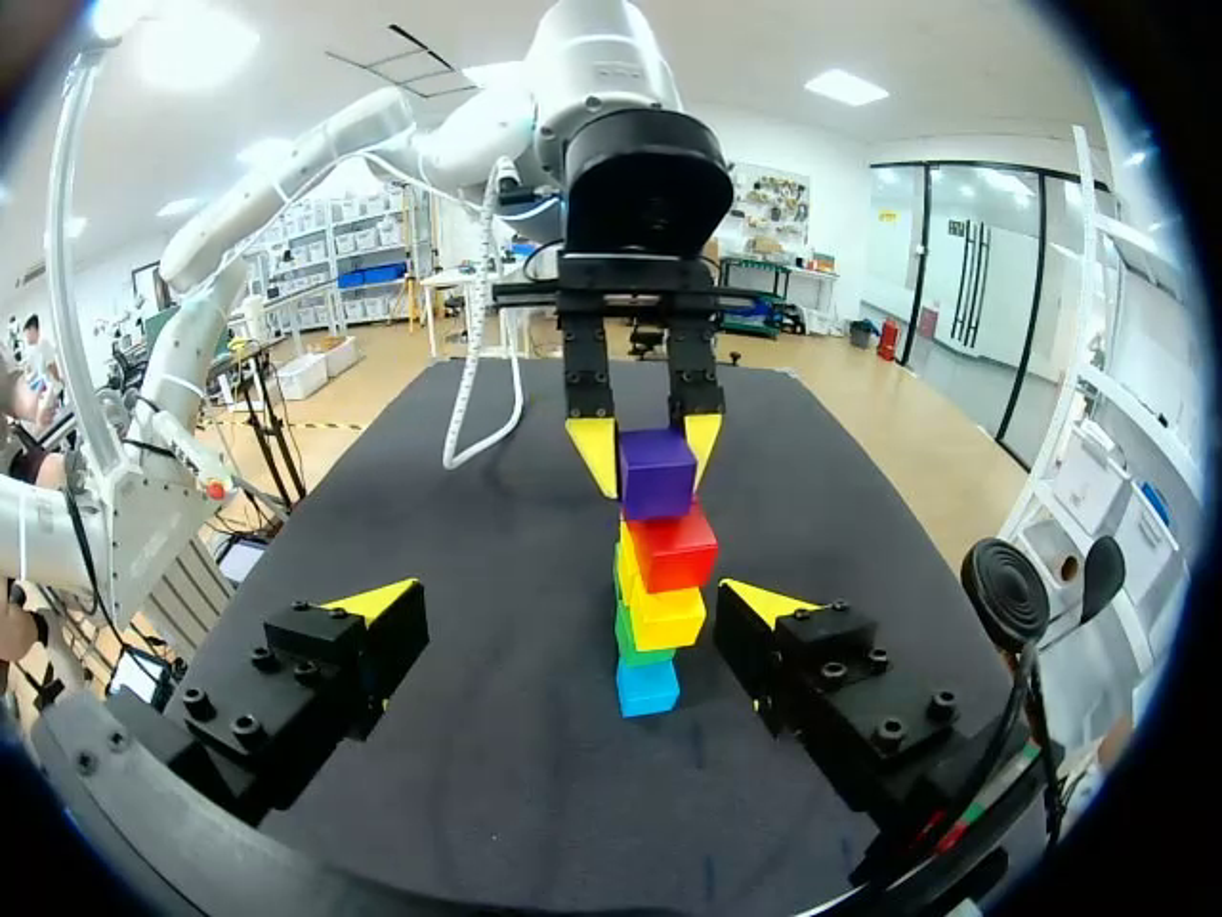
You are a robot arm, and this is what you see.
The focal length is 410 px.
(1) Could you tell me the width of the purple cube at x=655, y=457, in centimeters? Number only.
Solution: 3.2
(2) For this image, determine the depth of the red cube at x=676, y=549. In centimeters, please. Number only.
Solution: 17.0
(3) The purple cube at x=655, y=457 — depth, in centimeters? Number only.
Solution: 16.7
